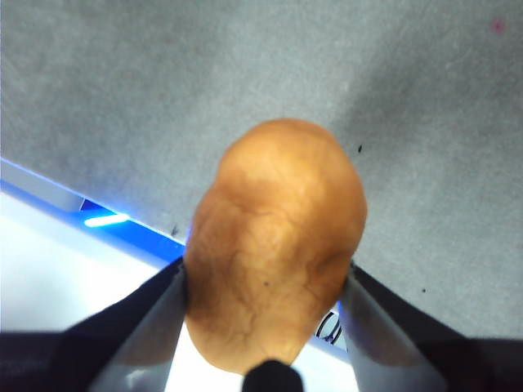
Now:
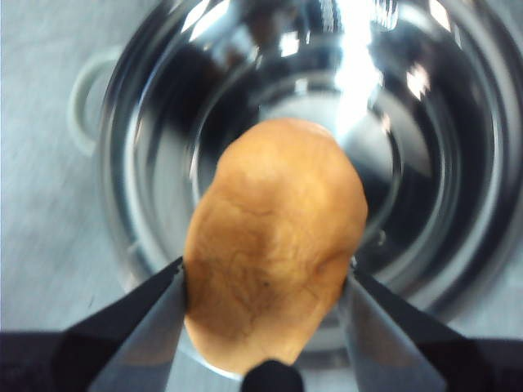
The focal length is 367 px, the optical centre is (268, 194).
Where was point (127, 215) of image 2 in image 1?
out of view
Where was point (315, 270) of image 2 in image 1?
moved
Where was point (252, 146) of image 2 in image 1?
moved
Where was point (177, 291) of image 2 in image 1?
on the gripper
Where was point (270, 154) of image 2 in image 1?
moved
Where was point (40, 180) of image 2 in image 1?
out of view
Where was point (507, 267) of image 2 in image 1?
out of view
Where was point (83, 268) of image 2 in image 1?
out of view
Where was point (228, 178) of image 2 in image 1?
moved
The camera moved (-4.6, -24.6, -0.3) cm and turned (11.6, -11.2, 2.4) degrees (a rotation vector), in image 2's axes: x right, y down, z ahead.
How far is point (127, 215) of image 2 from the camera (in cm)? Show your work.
Match in image 1: out of view, so can't triangulate
Depth ≈ 22.4 cm
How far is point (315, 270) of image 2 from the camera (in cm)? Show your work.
Match in image 1: it moved, so can't triangulate
Depth ≈ 10.6 cm
